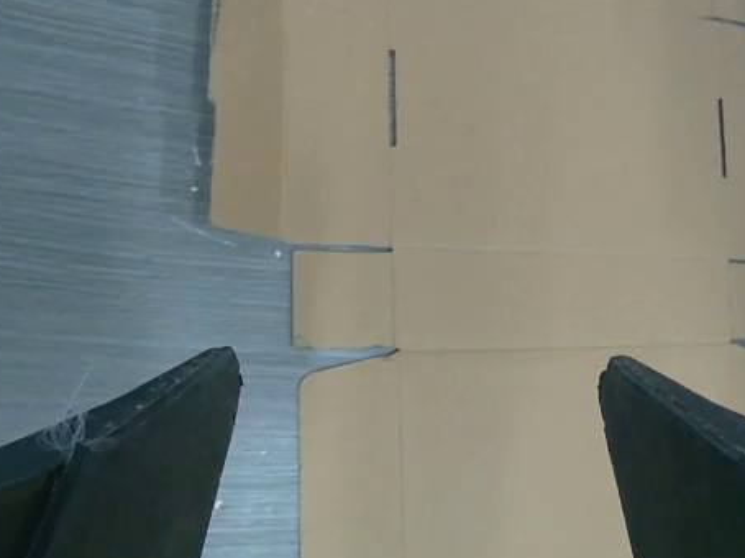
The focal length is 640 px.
Give me the side offset to the slit at pixel 719,99, measured from the fingertips. Roughly is fine. Write numbers in words.
=> right: twenty-two centimetres
How far are the gripper fingertips from the cardboard at pixel 511,96? Roughly is fine. Write numbers in words.
=> thirty-one centimetres
Distance from the jaw tips to the slit at pixel 719,99 along the approach axis? Roughly is fine. Write numbers in words.
=> thirty-three centimetres
